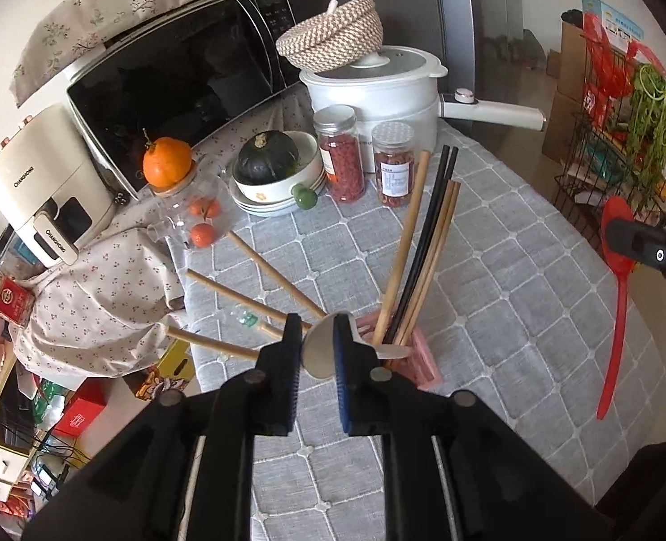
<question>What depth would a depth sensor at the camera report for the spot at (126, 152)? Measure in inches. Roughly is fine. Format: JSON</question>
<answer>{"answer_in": 13}</answer>
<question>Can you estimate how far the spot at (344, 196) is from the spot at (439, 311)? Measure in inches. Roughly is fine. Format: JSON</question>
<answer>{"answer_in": 9}</answer>
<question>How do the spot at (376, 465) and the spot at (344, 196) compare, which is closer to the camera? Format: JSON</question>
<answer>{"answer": "spot at (376, 465)"}</answer>
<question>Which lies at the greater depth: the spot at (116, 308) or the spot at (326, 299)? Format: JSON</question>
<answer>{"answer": "spot at (116, 308)"}</answer>
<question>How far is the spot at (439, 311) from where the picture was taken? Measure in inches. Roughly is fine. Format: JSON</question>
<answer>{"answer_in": 12}</answer>
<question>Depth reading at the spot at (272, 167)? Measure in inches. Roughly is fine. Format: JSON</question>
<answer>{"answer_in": 15}</answer>
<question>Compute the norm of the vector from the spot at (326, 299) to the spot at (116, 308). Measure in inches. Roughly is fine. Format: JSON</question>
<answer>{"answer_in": 17}</answer>
